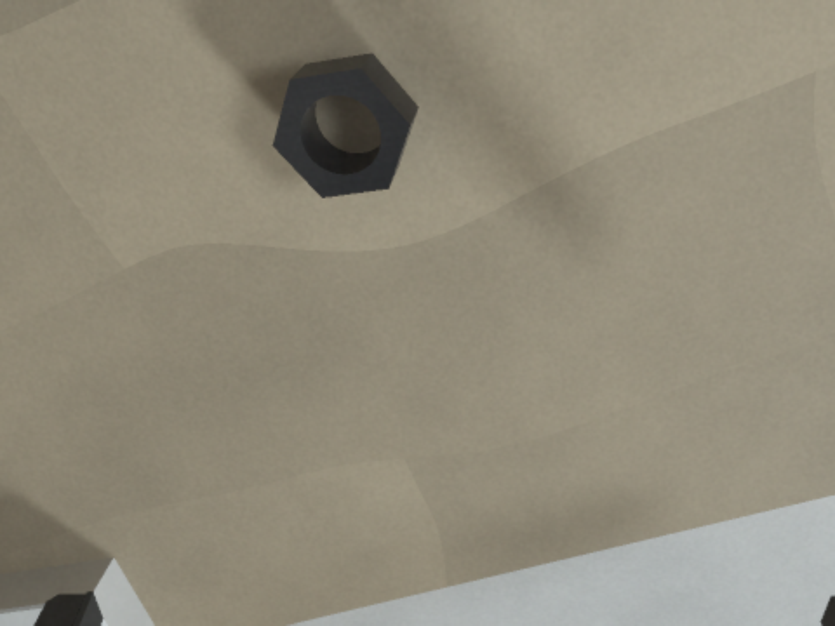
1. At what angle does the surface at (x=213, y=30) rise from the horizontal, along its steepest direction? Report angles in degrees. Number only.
0
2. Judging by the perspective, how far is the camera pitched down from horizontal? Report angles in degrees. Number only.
60
